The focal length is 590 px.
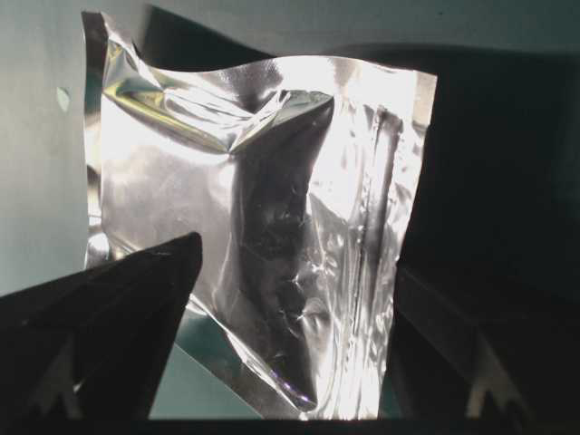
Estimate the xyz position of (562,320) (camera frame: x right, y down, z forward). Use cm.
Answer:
(4.2, 1.4, 8.9)

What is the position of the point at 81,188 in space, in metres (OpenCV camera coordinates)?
(-0.105, -0.020, 0.301)

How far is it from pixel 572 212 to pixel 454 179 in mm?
28

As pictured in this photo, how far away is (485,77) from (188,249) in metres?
0.083

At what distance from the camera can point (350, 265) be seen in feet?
0.512

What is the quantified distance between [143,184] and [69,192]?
0.391 ft

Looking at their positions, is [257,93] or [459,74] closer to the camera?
[459,74]

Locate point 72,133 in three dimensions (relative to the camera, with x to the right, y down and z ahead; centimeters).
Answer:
(-10.7, -4.6, 29.5)

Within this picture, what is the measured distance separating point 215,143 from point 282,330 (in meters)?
0.061

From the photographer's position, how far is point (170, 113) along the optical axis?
19.4 centimetres

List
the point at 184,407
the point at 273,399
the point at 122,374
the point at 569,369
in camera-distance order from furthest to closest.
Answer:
the point at 184,407 → the point at 273,399 → the point at 122,374 → the point at 569,369

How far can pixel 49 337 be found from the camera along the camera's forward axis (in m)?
0.086

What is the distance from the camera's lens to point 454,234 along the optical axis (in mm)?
141

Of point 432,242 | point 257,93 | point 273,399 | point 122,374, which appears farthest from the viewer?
point 273,399

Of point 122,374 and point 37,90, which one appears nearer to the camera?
point 122,374

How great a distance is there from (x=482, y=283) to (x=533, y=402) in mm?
33

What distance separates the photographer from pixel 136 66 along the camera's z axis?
204 mm

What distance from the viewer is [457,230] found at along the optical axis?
14.1 cm

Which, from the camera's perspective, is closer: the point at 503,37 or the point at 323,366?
the point at 503,37

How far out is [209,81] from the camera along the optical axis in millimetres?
179

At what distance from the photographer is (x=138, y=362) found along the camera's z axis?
4.88 inches

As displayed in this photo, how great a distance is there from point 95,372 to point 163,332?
1.9cm

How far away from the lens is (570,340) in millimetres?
83
